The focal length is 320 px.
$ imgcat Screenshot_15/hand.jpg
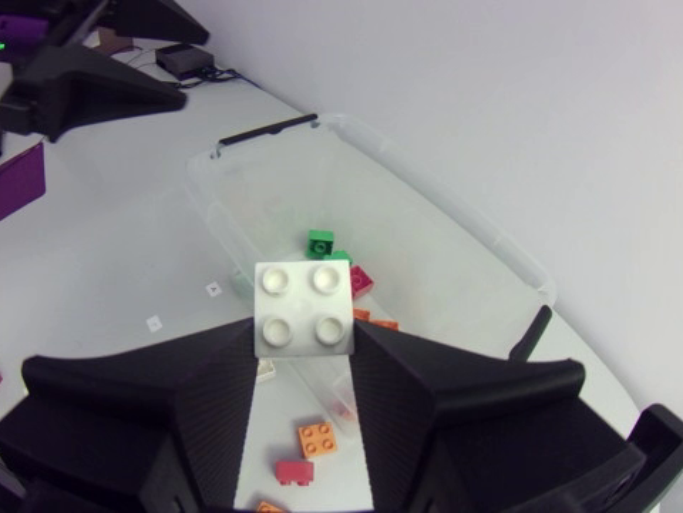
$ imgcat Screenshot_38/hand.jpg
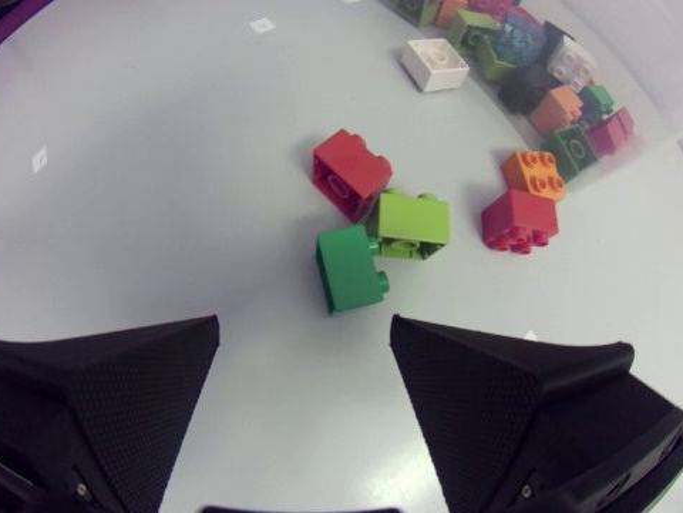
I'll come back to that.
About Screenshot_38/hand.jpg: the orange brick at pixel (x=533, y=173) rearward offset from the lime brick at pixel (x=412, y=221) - 2.9cm
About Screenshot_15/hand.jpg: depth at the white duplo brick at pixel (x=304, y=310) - 9.5cm
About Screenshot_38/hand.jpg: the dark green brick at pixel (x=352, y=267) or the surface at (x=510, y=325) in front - the dark green brick at pixel (x=352, y=267)
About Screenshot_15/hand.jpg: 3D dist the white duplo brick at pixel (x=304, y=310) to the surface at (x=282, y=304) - 0.7cm
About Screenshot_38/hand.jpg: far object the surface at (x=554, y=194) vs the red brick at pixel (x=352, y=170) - the surface at (x=554, y=194)
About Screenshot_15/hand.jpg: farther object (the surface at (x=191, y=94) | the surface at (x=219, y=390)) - the surface at (x=191, y=94)
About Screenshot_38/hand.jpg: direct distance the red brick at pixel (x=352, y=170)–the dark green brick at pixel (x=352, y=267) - 4.2cm
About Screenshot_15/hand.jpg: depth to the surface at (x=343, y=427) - 27.6cm
